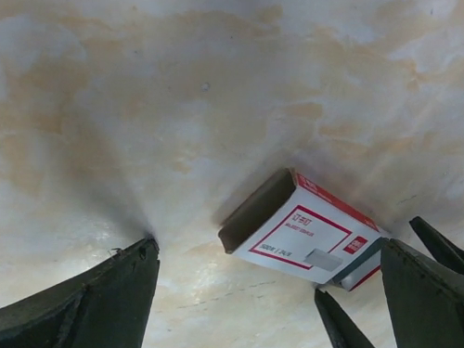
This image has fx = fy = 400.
Tell me the sideways offset of the box at pixel x=299, y=237 relative to the end effector. Answer: 13 mm to the right.
How far ahead of the fingertips, along the approach axis, is the box at pixel x=299, y=237? Answer: 8 mm.
